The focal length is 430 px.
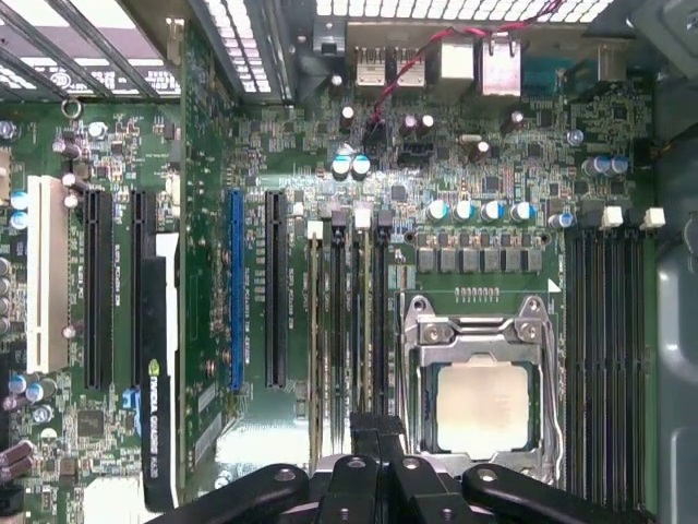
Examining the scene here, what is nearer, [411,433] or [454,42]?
[454,42]

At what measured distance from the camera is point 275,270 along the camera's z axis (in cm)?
20.1

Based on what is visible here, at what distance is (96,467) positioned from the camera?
19.9cm

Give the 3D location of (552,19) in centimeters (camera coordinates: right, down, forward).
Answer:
(8.2, -10.0, 17.1)

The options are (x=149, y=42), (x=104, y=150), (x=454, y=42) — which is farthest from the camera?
(x=104, y=150)

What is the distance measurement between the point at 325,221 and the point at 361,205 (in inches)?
0.72

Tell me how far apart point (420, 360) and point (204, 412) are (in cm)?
9.8

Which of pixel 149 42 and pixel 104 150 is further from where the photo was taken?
pixel 104 150

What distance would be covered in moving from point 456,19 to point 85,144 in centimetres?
17.4

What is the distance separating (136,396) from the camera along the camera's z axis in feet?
0.61

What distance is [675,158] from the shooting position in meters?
0.20

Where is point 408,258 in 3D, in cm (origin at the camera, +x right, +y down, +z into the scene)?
(2.9, -0.5, 20.7)

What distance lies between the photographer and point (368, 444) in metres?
0.14

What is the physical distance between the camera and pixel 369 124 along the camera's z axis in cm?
19.1

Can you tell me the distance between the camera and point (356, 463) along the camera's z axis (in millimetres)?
119

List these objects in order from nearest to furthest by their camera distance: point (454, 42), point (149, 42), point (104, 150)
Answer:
point (149, 42) < point (454, 42) < point (104, 150)

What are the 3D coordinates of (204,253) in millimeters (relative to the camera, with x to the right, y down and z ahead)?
(-50, -5, 152)

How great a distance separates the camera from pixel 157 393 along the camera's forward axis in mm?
133

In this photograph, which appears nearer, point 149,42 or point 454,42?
point 149,42

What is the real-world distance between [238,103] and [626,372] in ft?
0.75

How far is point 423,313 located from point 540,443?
83 mm

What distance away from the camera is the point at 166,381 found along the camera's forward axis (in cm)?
13.3

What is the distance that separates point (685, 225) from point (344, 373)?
0.567 ft
